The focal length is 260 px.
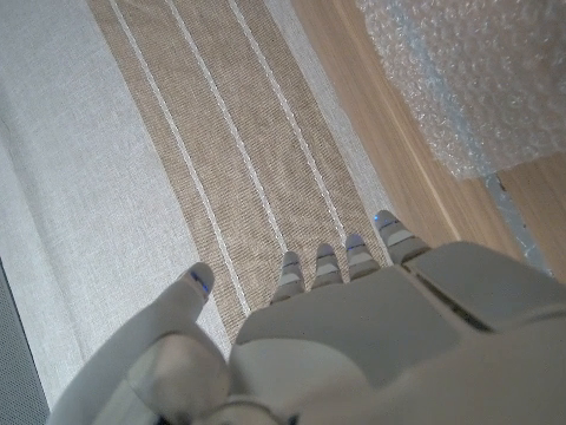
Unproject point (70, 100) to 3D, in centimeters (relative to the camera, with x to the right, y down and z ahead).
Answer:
(-48.2, -23.1, 57.5)

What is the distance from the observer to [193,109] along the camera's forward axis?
534mm

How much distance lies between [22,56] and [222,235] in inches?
24.88

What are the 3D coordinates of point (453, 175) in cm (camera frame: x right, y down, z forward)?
(15.7, -3.1, 25.2)

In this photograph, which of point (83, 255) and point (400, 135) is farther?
point (83, 255)

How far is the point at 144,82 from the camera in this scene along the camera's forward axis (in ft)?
1.811

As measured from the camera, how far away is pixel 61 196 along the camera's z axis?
0.565 meters

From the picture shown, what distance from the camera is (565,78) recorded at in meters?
0.131

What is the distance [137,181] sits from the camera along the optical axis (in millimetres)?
541

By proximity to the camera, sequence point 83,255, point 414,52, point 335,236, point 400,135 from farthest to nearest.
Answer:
point 83,255 > point 335,236 > point 400,135 > point 414,52

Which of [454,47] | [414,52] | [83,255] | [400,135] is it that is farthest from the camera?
[83,255]

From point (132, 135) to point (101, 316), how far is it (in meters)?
0.363

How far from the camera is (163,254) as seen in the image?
0.525 meters

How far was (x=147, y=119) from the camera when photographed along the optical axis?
21.49 inches

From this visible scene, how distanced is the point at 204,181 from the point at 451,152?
0.416 metres

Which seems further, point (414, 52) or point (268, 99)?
point (268, 99)

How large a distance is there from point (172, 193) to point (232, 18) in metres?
0.347

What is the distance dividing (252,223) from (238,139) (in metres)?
0.155

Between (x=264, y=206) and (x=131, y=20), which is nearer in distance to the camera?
(x=264, y=206)

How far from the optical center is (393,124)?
327mm

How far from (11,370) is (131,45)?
123.9 centimetres

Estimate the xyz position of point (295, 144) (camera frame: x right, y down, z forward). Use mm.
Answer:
(22, -118, 502)

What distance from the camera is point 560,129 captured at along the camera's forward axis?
0.469 ft
